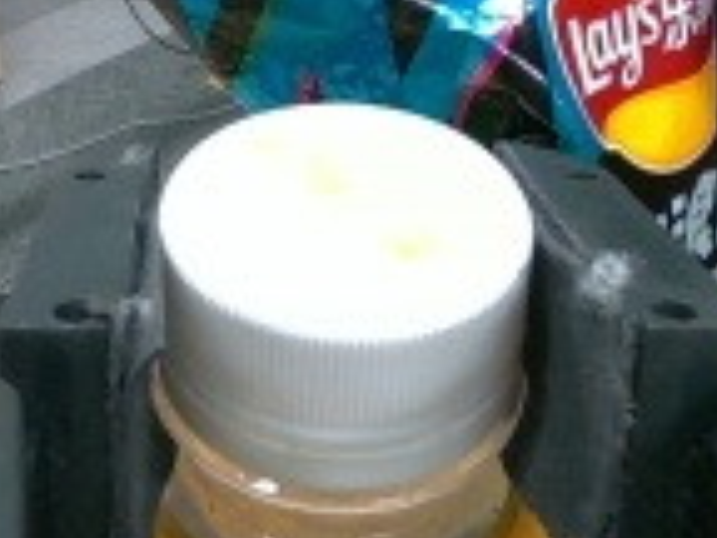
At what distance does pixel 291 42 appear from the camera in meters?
0.19

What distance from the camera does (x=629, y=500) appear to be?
0.08 metres

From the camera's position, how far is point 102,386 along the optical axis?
7.4 cm

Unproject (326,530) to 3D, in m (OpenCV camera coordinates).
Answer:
(-0.003, 0.018, 0.079)

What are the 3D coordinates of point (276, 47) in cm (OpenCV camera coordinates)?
(-1.5, -4.0, 19.0)

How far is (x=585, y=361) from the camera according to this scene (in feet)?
0.27

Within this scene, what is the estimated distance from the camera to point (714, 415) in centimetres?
7.9

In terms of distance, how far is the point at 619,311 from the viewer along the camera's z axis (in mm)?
78

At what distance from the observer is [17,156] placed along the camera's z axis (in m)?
1.52

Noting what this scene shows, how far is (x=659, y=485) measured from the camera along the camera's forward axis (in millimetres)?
79

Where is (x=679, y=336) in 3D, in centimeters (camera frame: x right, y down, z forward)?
(2.1, 0.4, 7.6)

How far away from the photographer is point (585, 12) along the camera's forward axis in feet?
0.66
